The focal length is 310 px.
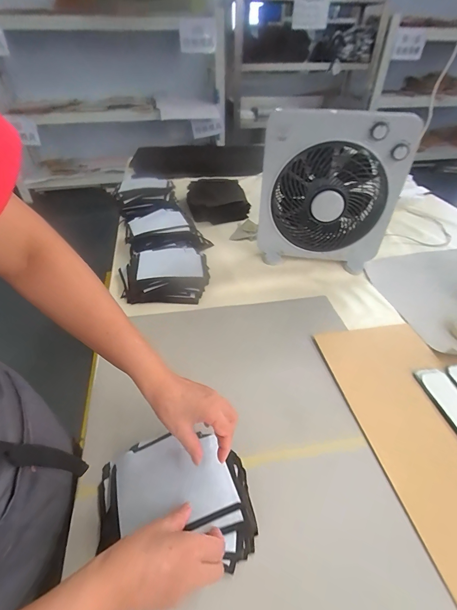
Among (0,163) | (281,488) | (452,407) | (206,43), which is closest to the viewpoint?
(0,163)

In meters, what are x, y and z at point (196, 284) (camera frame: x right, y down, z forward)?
(-0.077, -0.050, 0.749)

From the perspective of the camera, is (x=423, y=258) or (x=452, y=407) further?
(x=423, y=258)

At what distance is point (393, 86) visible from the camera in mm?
2212

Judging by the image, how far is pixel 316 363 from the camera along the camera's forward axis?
642 millimetres

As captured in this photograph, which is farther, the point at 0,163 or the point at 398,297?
the point at 398,297

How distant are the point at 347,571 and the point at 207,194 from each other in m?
1.00

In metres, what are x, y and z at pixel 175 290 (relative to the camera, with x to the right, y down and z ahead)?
(-0.130, -0.035, 0.751)

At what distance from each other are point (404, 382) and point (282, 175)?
53.9 cm

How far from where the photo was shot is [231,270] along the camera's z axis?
0.85 metres

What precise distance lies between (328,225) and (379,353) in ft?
1.11

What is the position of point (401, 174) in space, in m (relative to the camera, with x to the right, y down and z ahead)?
(0.388, -0.293, 0.692)

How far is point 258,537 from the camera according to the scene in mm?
406

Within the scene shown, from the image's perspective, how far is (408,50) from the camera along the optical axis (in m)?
1.88

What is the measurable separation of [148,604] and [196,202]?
3.192 ft

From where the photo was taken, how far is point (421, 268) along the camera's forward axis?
2.567 feet

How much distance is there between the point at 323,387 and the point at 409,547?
0.26 m

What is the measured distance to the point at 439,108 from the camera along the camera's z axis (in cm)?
209.8

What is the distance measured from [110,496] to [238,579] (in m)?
0.20

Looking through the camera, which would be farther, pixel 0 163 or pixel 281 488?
pixel 281 488

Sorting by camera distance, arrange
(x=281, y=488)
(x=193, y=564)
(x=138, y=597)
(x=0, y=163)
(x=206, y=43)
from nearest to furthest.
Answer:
(x=0, y=163) < (x=138, y=597) < (x=193, y=564) < (x=281, y=488) < (x=206, y=43)

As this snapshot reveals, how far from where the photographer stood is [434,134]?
2.26 meters

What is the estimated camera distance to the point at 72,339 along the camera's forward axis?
2.276 ft
